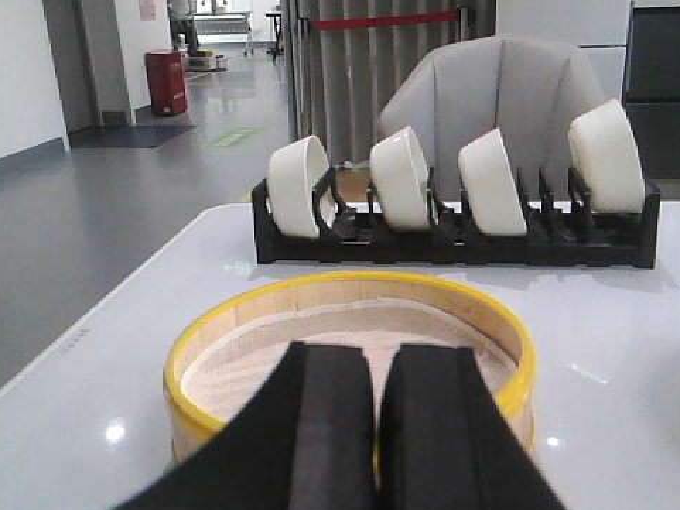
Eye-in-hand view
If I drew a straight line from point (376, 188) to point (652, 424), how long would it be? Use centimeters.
roughly 36.4 centimeters
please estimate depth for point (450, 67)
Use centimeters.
Roughly 156.3 centimeters.
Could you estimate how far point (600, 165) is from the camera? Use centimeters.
65.9 centimeters or so.
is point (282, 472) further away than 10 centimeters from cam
no
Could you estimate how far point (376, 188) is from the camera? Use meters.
I'd estimate 0.713 meters.
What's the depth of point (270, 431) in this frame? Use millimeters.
Estimated at 89 millimeters.
